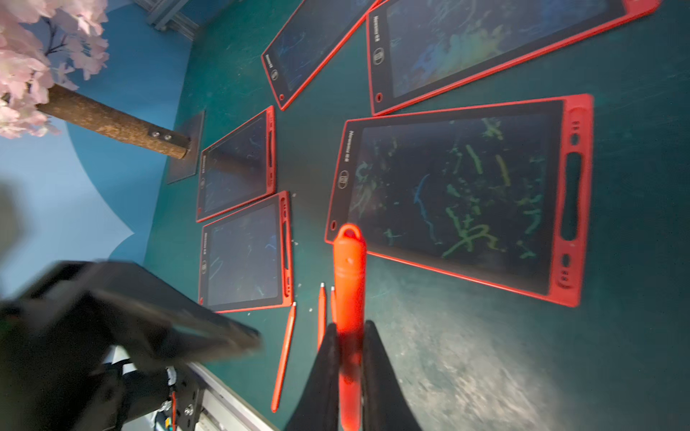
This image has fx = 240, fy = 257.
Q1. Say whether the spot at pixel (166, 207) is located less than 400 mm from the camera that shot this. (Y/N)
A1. N.

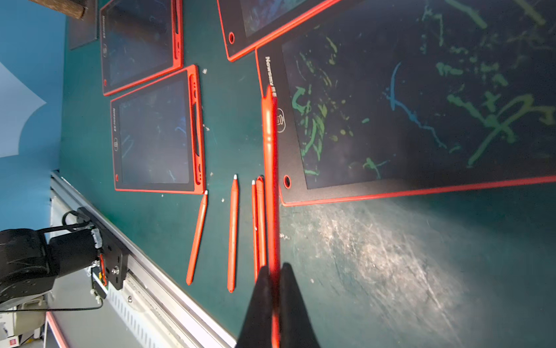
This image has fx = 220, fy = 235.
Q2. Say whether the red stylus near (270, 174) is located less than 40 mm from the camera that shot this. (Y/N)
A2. N.

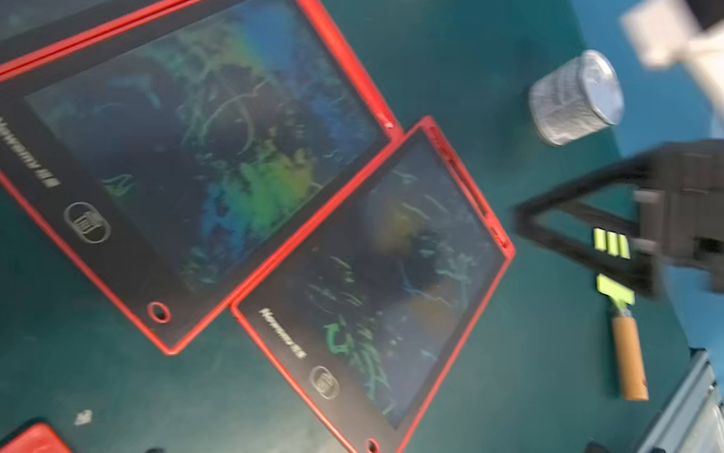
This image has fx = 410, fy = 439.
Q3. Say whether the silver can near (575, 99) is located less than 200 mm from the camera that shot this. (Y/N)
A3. N.

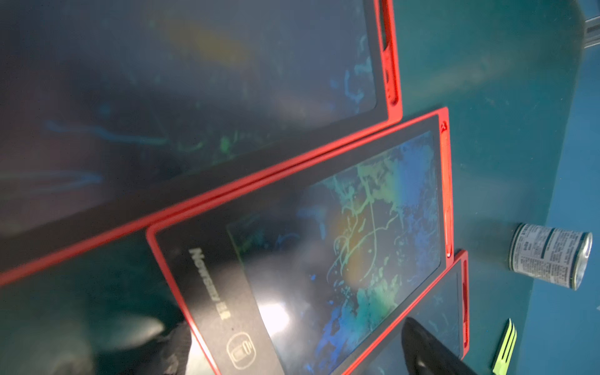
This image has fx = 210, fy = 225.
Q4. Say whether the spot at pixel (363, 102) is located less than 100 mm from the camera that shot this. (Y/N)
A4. N.

